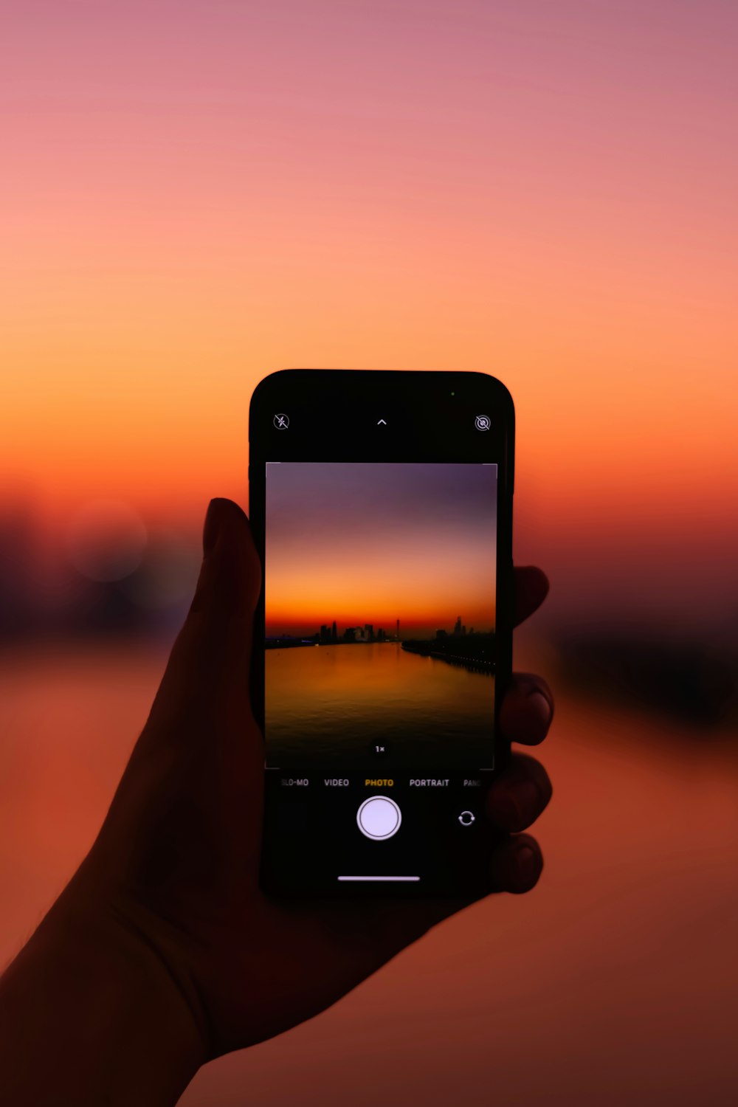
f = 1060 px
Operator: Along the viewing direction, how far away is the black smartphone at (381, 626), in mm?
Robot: 303 millimeters
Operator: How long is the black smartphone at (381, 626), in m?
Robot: 0.145 meters
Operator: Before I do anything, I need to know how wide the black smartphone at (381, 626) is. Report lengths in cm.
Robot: 7.1 centimeters
